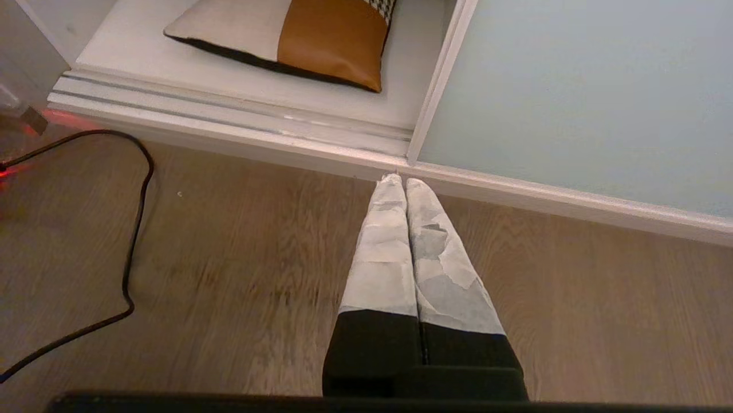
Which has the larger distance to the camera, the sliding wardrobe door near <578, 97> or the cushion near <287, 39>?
That would be the cushion.

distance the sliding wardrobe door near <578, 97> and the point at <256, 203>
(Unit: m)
Close to 0.611m.

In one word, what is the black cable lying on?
Floor

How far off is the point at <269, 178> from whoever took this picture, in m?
0.792m from the camera.

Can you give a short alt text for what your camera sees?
A gripper with taped fingers points across a wood-look floor toward a partly open sliding door.

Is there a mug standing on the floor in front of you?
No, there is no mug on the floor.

